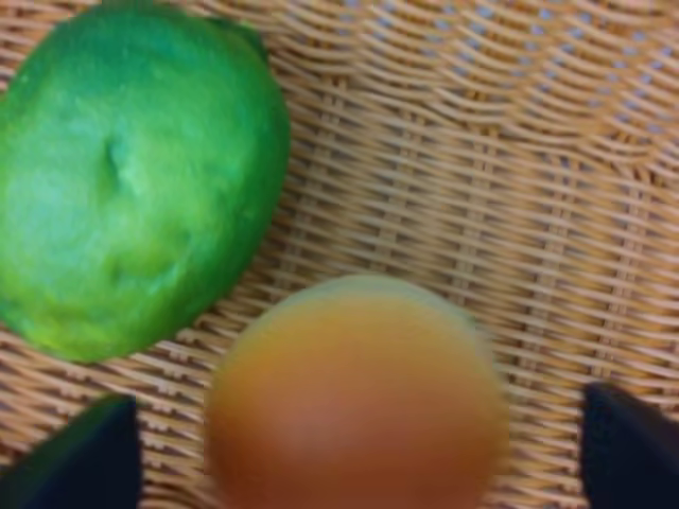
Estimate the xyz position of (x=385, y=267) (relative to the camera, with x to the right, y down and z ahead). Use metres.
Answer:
(0.015, 0.003, 0.199)

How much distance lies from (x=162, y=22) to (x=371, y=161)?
8.3 centimetres

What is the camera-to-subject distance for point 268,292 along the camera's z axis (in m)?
0.195

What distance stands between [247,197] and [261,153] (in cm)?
1.0

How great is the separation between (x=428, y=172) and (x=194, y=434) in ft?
0.352

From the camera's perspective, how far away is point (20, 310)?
0.436ft

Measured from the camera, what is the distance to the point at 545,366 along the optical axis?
7.98 inches

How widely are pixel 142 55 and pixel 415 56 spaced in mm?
90

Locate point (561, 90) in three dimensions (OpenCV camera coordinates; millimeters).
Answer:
(67, -50, 192)

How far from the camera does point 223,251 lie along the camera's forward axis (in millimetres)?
138

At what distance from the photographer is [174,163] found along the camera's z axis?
128 millimetres

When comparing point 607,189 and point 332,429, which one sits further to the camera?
point 607,189

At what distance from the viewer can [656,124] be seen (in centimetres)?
19.6

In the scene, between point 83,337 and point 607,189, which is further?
point 607,189

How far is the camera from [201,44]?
0.440 feet

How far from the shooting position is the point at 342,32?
0.625ft
